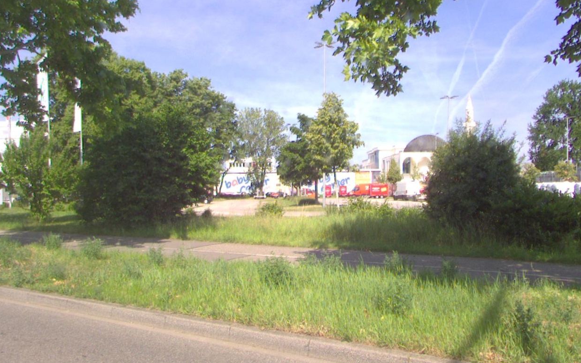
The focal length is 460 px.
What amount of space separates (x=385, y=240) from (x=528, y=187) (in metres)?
4.03

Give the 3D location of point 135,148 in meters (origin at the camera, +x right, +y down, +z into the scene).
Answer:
(-5.98, -1.21, 17.87)

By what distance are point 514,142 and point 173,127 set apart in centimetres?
1261

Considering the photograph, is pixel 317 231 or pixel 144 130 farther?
pixel 144 130

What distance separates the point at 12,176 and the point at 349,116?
17.7 m

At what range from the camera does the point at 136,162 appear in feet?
60.2

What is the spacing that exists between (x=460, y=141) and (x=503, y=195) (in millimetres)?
1980

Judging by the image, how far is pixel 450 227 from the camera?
13.0 m

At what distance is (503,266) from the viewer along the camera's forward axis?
985 centimetres

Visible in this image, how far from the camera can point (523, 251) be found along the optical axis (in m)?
11.3

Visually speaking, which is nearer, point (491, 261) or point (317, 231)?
point (491, 261)

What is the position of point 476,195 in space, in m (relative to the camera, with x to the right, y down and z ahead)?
(5.22, 0.39, 12.98)

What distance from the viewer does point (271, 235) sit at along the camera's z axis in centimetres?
1530

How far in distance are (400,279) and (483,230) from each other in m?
7.09

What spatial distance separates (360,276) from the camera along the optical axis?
6421 millimetres

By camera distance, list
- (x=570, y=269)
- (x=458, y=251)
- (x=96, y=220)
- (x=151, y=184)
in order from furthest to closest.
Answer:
(x=96, y=220) > (x=151, y=184) > (x=458, y=251) > (x=570, y=269)

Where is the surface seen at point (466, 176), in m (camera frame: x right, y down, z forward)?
(4.91, -0.13, 12.91)

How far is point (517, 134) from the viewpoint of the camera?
13.1 meters

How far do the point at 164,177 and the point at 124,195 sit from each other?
70.9 inches

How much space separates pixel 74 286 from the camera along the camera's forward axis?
715 centimetres

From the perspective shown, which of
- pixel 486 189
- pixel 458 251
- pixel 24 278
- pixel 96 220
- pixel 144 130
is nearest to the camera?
pixel 24 278

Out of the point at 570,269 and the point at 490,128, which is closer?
the point at 570,269

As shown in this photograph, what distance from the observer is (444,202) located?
13.2 m
